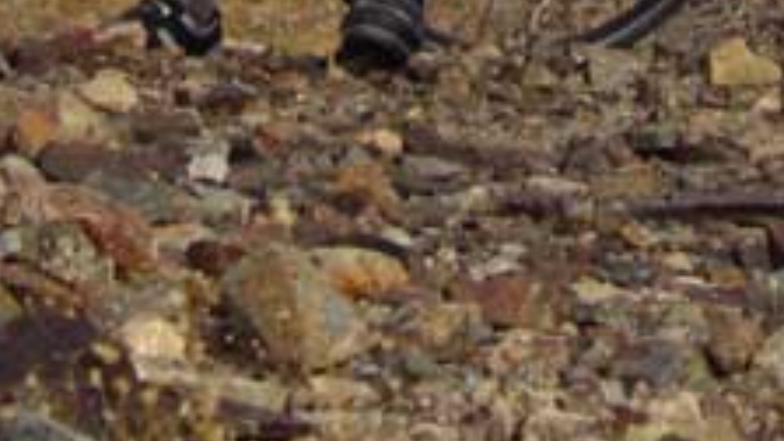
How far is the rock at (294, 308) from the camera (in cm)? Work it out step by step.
Edges: (243, 253), (342, 364)
True span ≈ 18.8 cm
Span in pixels = √((342 − 243)² + (364 − 253)²) = 149 px
Focal length ≈ 3130 px
Distance = focal length × true span / span in pixels = 3130 × 18.8 / 149 = 394.9 cm
